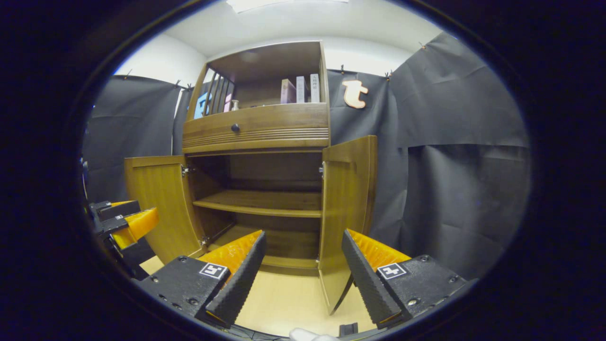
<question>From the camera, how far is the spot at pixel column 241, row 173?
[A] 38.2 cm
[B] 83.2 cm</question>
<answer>B</answer>
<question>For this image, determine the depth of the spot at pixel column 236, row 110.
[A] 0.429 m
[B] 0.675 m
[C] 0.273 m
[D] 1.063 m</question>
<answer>A</answer>
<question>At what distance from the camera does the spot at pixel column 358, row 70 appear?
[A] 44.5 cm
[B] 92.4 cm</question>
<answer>B</answer>
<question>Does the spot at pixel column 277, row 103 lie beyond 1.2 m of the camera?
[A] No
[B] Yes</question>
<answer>A</answer>
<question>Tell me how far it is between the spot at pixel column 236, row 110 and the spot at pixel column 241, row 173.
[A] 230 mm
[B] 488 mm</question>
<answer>B</answer>
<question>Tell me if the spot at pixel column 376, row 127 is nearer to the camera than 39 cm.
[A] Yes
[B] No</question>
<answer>B</answer>
